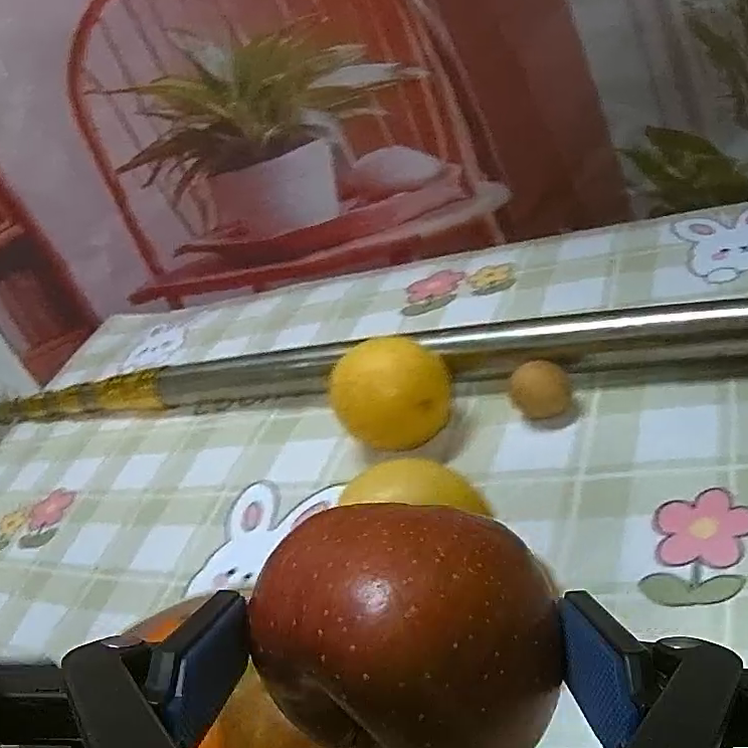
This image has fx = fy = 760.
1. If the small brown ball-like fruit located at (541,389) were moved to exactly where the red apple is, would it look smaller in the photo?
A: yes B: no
B: no
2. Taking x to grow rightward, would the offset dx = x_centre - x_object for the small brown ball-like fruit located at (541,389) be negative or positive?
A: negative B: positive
A: negative
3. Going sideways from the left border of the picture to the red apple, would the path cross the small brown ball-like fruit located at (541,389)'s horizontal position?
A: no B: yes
A: no
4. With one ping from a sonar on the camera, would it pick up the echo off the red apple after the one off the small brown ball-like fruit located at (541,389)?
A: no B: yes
A: no
